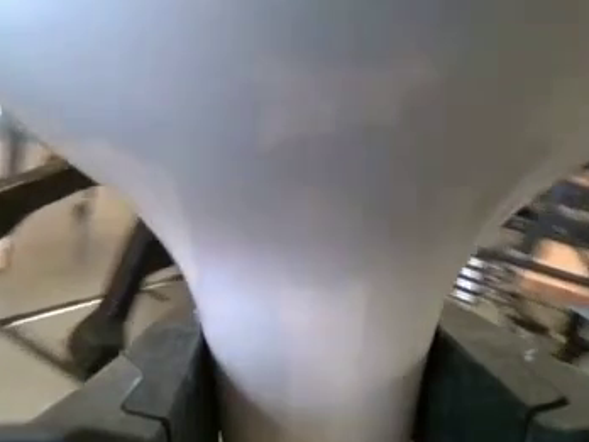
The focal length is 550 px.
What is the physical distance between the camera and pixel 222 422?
87 millimetres

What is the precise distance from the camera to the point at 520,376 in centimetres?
6.9

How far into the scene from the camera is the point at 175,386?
0.06 meters

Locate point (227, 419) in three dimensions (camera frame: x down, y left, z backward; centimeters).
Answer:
(3.1, 1.1, -8.5)

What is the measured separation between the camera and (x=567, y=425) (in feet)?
0.19

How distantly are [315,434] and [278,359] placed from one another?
0.01 m

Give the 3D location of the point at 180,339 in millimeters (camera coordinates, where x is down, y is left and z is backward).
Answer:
(17, 16, -77)

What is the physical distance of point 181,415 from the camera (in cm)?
6.2

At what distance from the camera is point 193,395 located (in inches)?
2.69

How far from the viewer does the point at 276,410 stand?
78 mm

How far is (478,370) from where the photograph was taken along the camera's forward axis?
0.236 ft

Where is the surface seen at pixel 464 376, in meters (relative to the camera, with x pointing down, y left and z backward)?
(0.021, -0.023, -0.075)

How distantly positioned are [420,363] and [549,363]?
0.055 ft

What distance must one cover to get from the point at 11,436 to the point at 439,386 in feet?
0.21

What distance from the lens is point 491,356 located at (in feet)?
0.24
